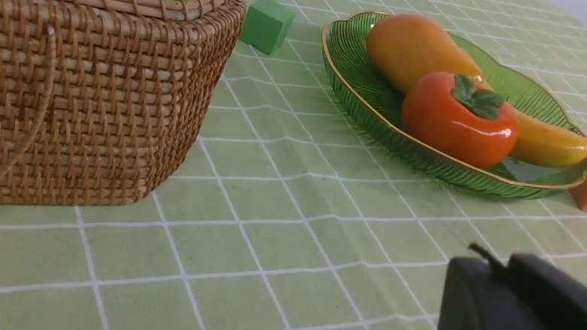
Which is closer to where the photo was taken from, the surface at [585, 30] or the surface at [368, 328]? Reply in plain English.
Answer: Pretty sure it's the surface at [368, 328].
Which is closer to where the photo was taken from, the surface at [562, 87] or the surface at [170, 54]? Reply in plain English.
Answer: Pretty sure it's the surface at [170, 54].
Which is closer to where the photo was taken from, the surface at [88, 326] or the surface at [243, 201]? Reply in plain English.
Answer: Pretty sure it's the surface at [88, 326].
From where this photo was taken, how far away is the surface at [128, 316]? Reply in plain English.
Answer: Looks like 31.4cm.
